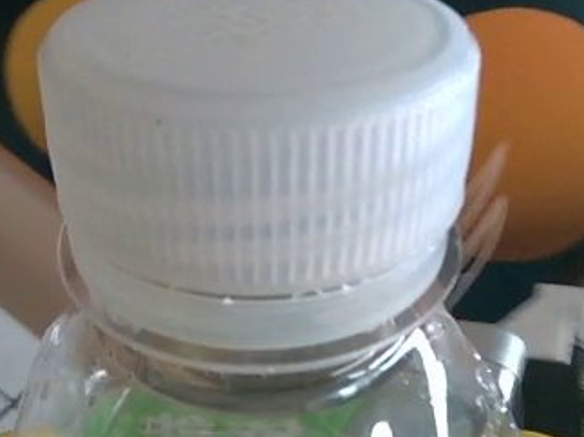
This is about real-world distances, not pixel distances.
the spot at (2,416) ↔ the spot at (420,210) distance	595 mm
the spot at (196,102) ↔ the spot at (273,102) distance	7 mm
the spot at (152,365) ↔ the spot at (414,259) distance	31 mm
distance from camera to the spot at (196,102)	65 mm
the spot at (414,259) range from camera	77 mm
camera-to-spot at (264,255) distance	69 mm
